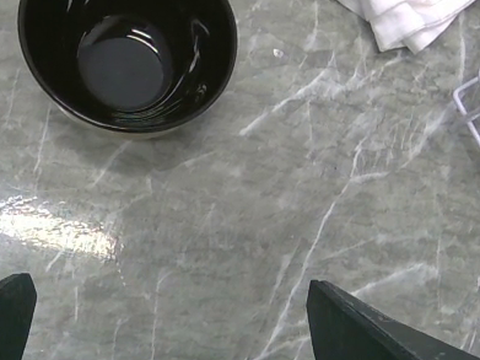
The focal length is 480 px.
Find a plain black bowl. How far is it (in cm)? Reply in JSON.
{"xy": [129, 26], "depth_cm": 29.5}
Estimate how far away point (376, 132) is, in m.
0.340
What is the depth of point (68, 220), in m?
0.287
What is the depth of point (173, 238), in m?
0.299
